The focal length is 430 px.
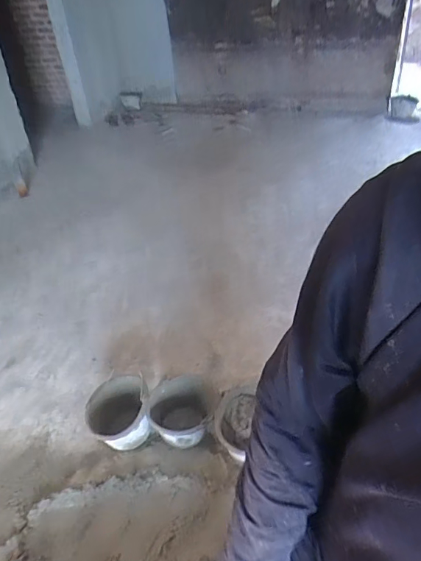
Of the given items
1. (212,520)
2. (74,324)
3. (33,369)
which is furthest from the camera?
(74,324)

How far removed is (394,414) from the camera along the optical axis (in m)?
0.221

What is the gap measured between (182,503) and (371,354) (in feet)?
4.348

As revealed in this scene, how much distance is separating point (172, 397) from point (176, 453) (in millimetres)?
192

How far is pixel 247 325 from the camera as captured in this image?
1.984 meters

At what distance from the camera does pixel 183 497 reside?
137.4 centimetres

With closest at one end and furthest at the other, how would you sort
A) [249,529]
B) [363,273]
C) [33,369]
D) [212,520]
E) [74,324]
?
1. [363,273]
2. [249,529]
3. [212,520]
4. [33,369]
5. [74,324]

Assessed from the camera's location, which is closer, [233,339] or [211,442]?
[211,442]

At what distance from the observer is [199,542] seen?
50.06 inches

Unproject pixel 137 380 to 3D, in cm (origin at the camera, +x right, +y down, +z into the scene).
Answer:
(-26.3, 36.0, 153.6)

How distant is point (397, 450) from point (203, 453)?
4.549 ft

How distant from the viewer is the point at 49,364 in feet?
6.129

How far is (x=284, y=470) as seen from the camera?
419mm

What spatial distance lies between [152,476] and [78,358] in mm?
688

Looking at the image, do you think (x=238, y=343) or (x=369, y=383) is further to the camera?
(x=238, y=343)

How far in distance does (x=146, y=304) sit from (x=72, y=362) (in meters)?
0.457

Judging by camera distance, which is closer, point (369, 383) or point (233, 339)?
point (369, 383)

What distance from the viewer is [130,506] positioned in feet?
4.455

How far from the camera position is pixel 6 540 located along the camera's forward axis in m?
1.303

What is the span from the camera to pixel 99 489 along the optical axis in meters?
1.407

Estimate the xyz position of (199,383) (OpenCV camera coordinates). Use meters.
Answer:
(-0.043, 0.383, 1.597)

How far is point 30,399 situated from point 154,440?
0.588m

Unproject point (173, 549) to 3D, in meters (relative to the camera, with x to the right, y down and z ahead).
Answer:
(-0.109, 0.792, 1.260)
